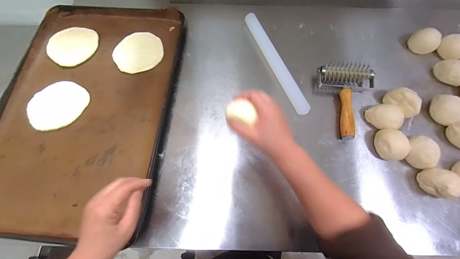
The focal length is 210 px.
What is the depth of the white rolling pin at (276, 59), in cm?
54.7
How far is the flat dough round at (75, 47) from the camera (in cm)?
57.5
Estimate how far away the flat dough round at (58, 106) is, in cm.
51.9
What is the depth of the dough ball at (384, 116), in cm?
47.2
